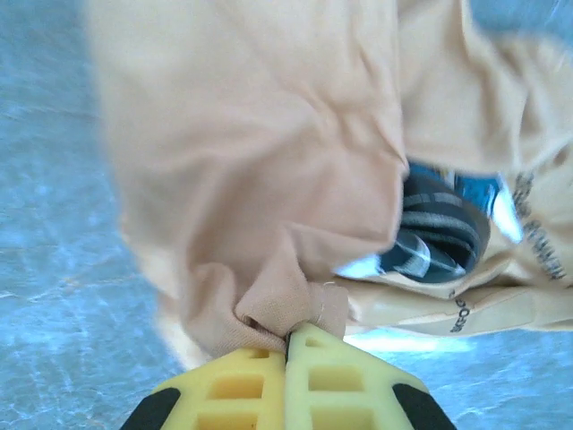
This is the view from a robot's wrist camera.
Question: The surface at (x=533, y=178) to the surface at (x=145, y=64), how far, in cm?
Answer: I get 21.8cm.

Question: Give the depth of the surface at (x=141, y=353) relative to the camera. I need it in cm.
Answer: Looks like 21.1cm.

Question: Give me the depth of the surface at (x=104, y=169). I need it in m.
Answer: It's roughly 0.197m from the lens.

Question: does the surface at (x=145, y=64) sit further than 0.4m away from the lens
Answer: no

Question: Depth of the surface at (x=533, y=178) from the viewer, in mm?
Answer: 191mm.

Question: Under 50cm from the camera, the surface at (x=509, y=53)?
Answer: yes

